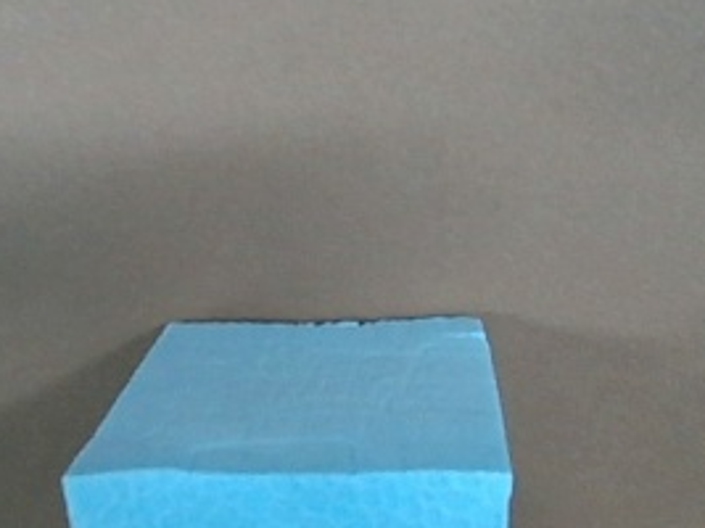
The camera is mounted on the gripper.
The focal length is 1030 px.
Q1. Let me know the depth of pixel (120,265). No need to be exact.
A1. 19 cm

Q2. Of the two, pixel (289,88) and pixel (315,497), which is closest to the camera?
A2. pixel (315,497)

Q3. Say the depth of pixel (96,188). No need to be exact.
A3. 19 cm

